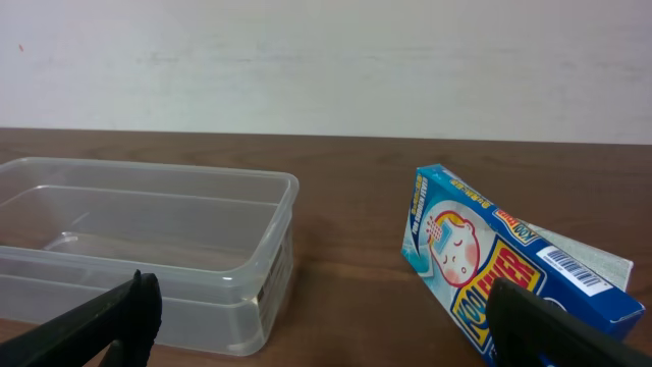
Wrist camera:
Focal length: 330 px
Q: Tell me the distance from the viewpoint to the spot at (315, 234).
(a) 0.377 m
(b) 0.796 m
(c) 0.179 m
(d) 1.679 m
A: a
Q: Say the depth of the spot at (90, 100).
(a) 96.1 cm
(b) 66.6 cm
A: b
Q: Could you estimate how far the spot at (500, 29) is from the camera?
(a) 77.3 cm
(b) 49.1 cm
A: b
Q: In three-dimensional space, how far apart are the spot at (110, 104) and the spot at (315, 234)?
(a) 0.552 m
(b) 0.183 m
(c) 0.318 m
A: a
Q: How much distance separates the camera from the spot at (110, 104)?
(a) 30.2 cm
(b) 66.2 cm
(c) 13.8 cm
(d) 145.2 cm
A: b
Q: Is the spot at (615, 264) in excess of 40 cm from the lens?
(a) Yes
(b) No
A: b
